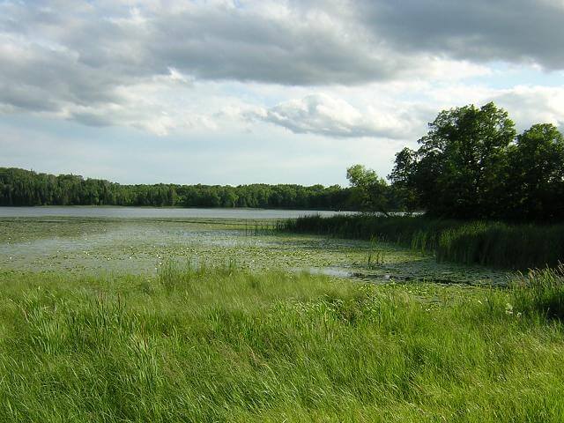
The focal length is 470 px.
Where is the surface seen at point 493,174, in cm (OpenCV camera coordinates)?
(1296, -225, 2880)

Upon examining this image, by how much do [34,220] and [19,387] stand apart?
43613 mm

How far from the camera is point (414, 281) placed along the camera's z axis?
1216 cm

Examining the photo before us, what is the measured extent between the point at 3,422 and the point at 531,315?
19.8 ft

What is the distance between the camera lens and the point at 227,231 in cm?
3234

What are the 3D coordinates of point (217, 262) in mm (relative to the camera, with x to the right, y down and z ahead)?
(-1995, 1561, 14445)

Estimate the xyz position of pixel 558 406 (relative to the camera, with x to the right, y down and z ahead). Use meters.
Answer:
(1.89, 1.34, 3.21)

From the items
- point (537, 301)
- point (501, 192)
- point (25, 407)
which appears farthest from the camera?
point (501, 192)

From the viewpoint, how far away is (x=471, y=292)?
10.1m

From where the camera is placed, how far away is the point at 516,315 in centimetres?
616

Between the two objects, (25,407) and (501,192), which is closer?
(25,407)

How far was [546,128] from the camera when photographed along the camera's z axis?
2705 cm

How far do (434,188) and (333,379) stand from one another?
29218 mm

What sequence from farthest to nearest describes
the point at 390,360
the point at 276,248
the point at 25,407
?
1. the point at 276,248
2. the point at 390,360
3. the point at 25,407

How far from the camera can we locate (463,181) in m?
29.0

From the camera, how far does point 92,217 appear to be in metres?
54.1

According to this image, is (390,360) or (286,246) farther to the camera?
(286,246)

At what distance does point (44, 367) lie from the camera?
4402mm

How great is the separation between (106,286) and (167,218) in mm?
45904

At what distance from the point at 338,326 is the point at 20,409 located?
325cm

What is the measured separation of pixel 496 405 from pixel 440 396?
0.41 metres

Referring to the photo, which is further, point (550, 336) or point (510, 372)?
point (550, 336)

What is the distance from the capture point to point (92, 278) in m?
10.6
